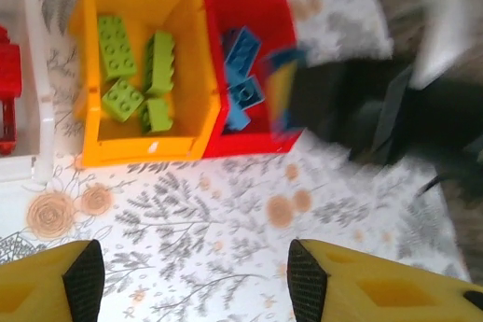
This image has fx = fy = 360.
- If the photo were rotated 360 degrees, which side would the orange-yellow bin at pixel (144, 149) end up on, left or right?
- Left.
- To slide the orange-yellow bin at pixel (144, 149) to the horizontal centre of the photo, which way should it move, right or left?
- Right.
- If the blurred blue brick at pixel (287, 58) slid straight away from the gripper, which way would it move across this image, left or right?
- Right.
